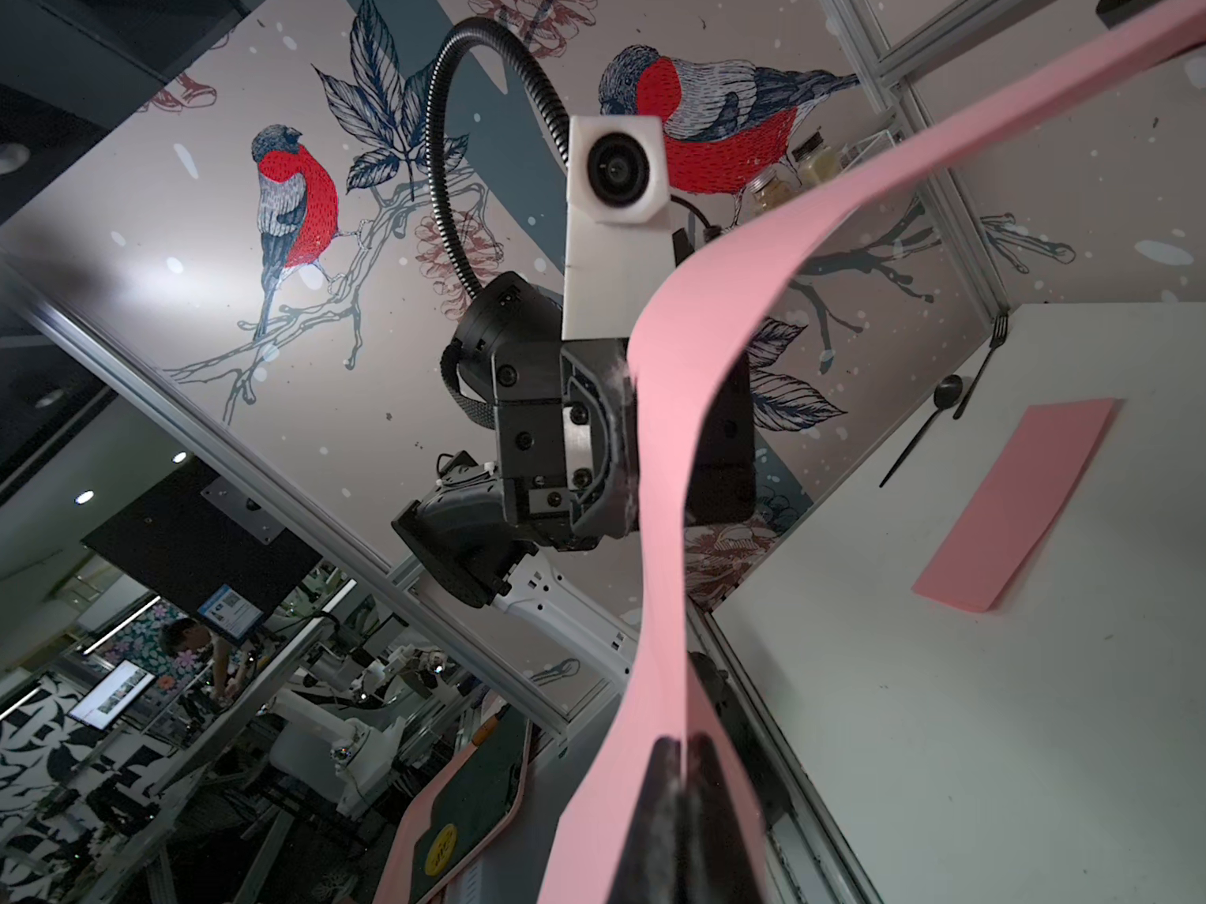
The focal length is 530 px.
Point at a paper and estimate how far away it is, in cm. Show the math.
Pixel: (1024, 491)
Edge pixels: (985, 477), (1053, 520)
Apparent span = √((1053 - 985)² + (520 - 477)²) = 80 px
Real span ≈ 9.3 cm
Distance from the camera = focal length × real span / apparent span = 530 × 9.3 / 80 = 61.6 cm
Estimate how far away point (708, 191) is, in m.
0.79
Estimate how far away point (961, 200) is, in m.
0.87
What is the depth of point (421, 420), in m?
0.76
